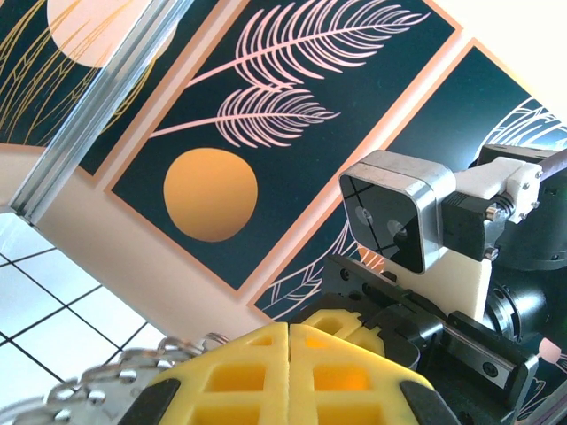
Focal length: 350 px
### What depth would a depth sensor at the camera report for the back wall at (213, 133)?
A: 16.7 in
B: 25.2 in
B

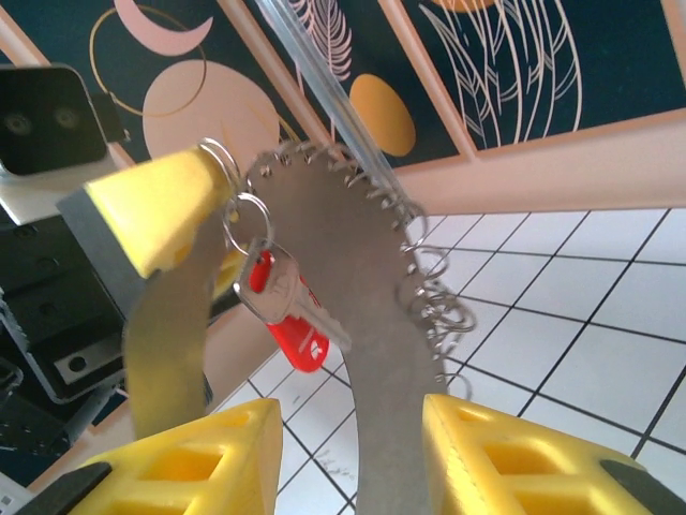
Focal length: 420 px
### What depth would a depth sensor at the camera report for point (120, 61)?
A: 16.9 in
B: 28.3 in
B

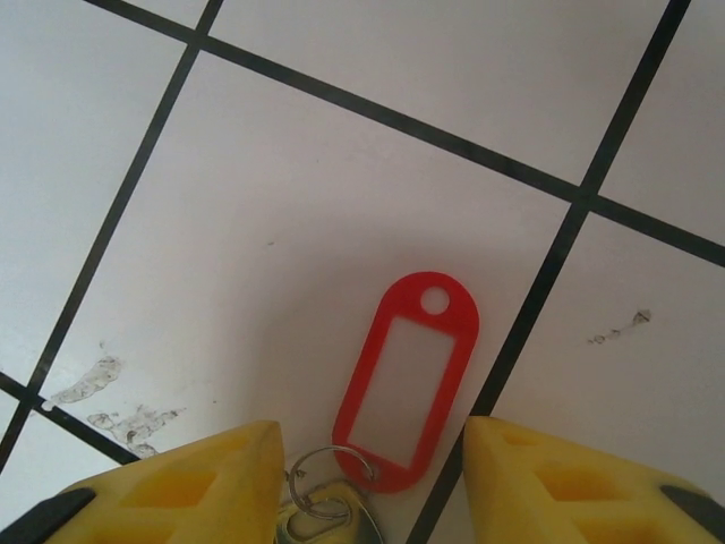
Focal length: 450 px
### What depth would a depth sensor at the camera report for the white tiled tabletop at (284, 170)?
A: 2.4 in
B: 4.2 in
B

